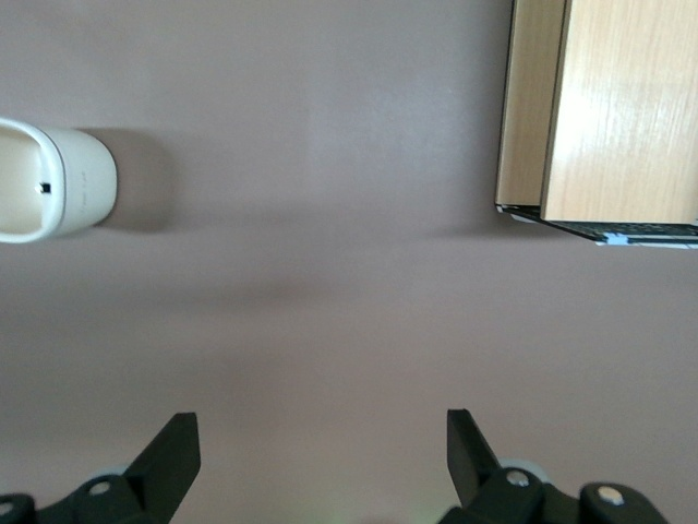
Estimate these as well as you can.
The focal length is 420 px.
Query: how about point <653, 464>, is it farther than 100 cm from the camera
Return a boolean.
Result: false
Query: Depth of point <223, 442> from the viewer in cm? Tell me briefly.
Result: 65.9 cm from the camera.
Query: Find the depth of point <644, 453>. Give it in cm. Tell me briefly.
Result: Looks like 66.8 cm.
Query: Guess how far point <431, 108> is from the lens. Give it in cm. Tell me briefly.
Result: It's about 54.9 cm away.
